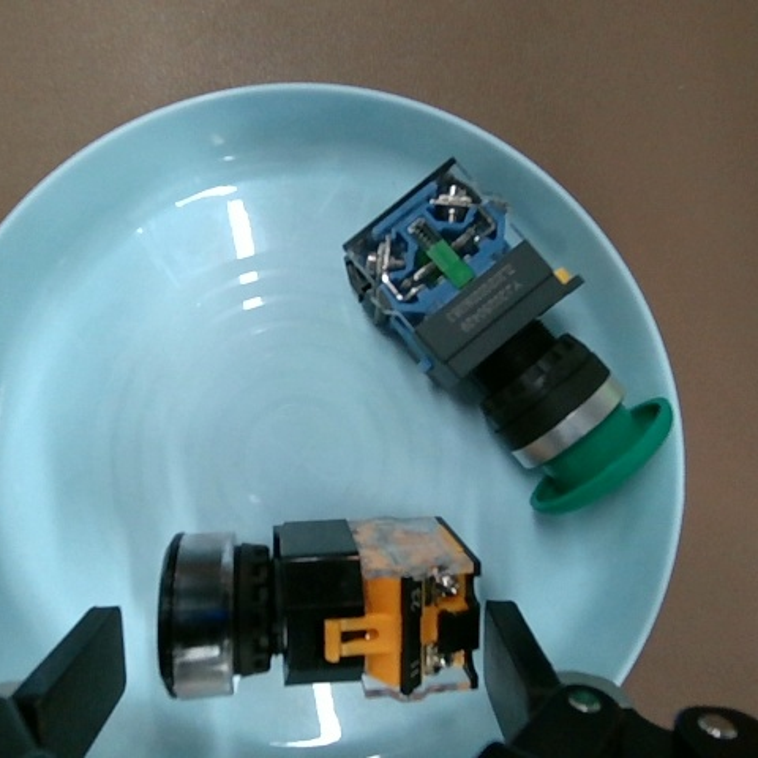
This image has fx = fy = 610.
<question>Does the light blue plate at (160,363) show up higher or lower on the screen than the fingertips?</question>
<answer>higher</answer>
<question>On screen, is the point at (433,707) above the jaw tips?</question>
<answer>no</answer>
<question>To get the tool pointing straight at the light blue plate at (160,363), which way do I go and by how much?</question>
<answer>3.9 centimetres to the left and 6.8 centimetres up</answer>
